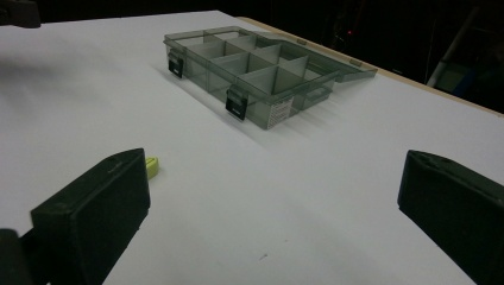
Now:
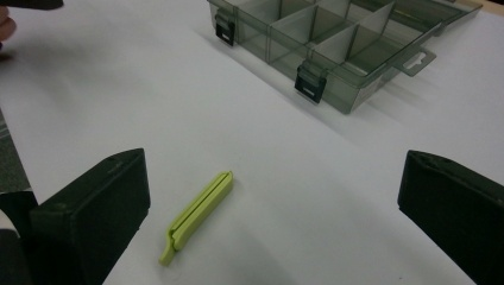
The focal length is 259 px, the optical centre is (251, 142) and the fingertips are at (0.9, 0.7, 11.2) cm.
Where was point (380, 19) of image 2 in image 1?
[299, 67]
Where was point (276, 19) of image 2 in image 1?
[215, 57]
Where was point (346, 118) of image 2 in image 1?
[265, 132]
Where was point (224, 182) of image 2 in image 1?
[148, 164]
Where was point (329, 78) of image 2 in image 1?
[249, 99]
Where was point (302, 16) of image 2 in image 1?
[237, 58]
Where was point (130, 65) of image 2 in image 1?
[88, 84]
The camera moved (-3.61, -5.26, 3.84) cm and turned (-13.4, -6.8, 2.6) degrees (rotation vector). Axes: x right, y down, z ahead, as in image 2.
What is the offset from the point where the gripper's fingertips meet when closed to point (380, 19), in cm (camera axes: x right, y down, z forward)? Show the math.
Same point in image 1: (299, 67)
Lens distortion: small
Without the rotation = (299, 67) rotated by (13.4, 6.8, -2.6) degrees = (333, -12)
Shift in x = 333 − 380 = -47 px
Pixels from centre = 333 − 251 = 82 px
Depth = (focal length × move right − pixels from centre × move ahead) ÷ shift = (259 × (-3.61) − 82 × 3.84) ÷ (-47) = (-934.99 − 314.88) ÷ (-47) = -1249.87 ÷ (-47) = 26.6 cm
Right of the camera ≈ 13.4 cm
Down from the camera ≈ -12.7 cm
From the fingertips = (right, down, depth) − fingertips = (13.4, -12.7, 26.6) − (0.9, 0.7, 11.2) = (12.5, -13.4, 15.4) cm
Between the fingers? no
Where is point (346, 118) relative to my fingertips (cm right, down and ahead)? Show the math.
Same point in image 1: (265, 132)
Lens distortion: small
Without the rotation = (265, 132) rotated by (13.4, 6.8, -2.6) degrees = (296, 68)
Shift in x = 296 − 346 = -50 px
Pixels from centre = 296 − 251 = 45 px
Depth = (focal length × move right − pixels from centre × move ahead) ÷ shift = (259 × (-3.61) − 45 × 3.84) ÷ (-50) = (-934.99 − 172.8) ÷ (-50) = -1107.79 ÷ (-50) = 22.2 cm
Right of the camera = (x − centre x) × depth ÷ focal length = (346 − 251) × 22.2 ÷ 259 = 8.1 cm
Down from the camera = (y − centre y) × depth ÷ focal length = (118 − 142) × 22.2 ÷ 259 = -2.1 cm
From the fingertips = (right, down, depth) − fingertips = (8.1, -2.1, 22.2) − (0.9, 0.7, 11.2) = (7.2, -2.8, 11.0) cm
Between the fingers? no
